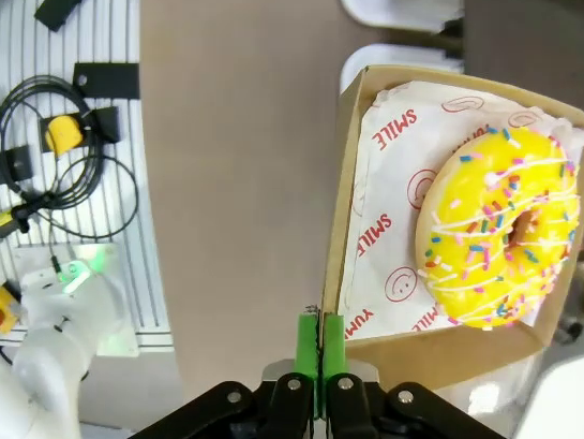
Estimate the distance from the camera to pixel (260,104). Report lengths in cm. Just the number.
Answer:
45.4
Please tell me the depth of pixel (398,118) as seen from the camera. Report lengths in cm. Just the number.
Answer:
15.6
camera to pixel (135,427) distance pls
Report lengths in cm. Just the number.
Answer:
171.6
From where this photo was taken, how far away is pixel (512,188)? Report lengths in cm. Just the number.
Answer:
15.3
